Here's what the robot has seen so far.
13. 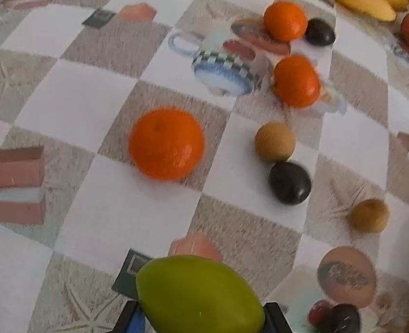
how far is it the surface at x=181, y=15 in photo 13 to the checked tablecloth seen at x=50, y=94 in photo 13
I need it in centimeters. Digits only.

12.4

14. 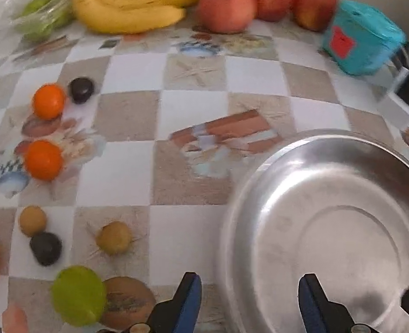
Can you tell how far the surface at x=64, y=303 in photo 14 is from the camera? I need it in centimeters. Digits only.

13.8

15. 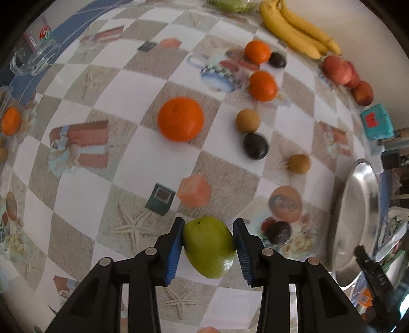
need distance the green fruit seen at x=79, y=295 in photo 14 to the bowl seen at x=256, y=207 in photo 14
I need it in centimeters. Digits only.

14.1

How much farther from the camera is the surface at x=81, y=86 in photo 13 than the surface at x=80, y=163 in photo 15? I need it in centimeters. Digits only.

6.5

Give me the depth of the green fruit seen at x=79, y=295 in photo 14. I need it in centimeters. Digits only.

14.1

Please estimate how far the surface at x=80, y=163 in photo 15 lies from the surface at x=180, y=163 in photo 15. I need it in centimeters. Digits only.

10.6

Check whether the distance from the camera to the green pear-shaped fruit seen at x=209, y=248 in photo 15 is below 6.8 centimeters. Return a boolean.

False

